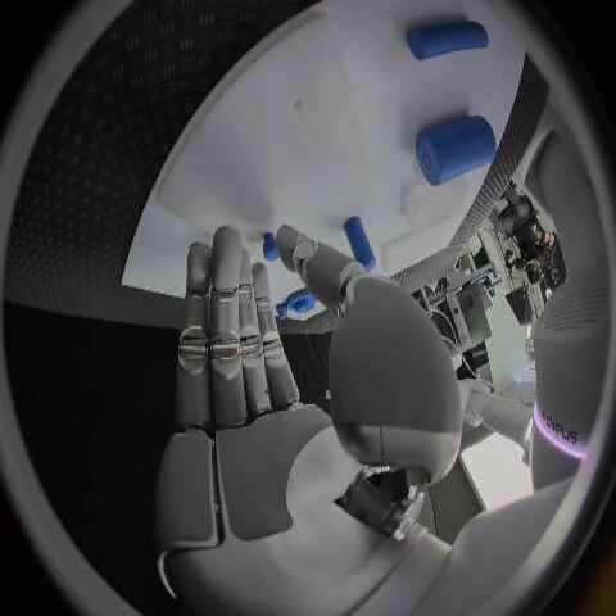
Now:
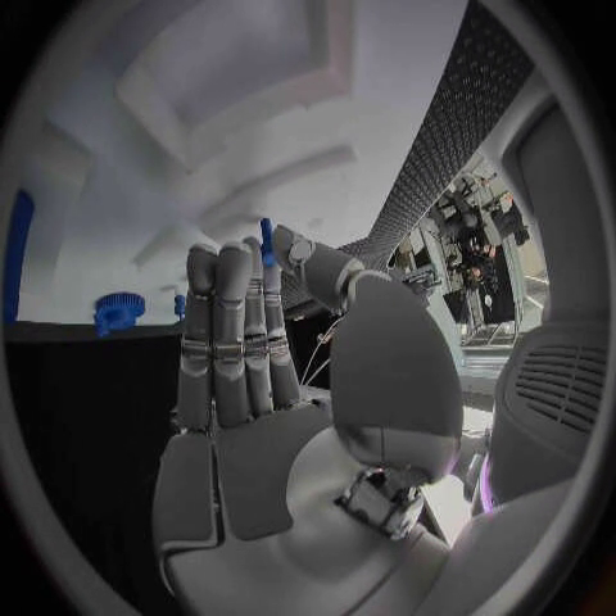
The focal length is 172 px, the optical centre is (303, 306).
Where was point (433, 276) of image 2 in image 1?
[492, 275]
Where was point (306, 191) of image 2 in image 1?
[427, 232]
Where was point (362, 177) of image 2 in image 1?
[448, 221]
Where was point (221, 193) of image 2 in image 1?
[399, 234]
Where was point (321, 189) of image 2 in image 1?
[433, 230]
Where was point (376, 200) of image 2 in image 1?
[452, 229]
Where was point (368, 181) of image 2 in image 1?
[450, 222]
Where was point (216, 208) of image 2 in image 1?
[394, 240]
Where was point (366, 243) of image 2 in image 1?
[441, 252]
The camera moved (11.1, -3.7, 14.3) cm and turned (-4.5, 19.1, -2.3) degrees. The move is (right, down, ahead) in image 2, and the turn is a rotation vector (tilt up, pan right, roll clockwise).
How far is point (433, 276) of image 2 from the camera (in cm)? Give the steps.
Same point in image 1: (492, 275)
Lens distortion: too large to triangulate
Depth by eye ≈ 112.5 cm
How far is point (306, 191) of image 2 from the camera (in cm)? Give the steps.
Same point in image 1: (427, 232)
Lens distortion: too large to triangulate
Depth by eye ≈ 10.9 cm
